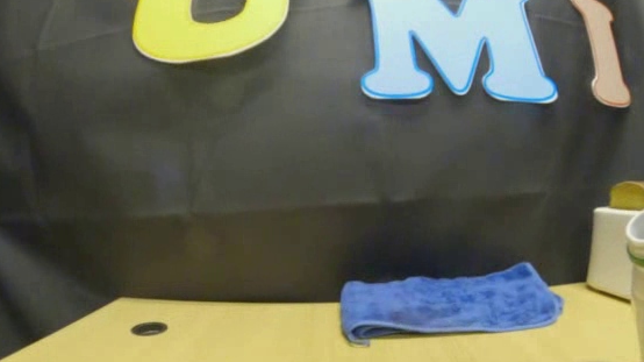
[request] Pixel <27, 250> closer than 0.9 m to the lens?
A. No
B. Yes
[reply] B. Yes
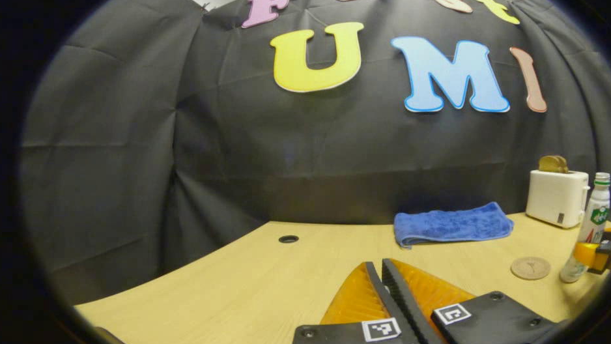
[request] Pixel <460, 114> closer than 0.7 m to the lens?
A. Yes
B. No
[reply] A. Yes
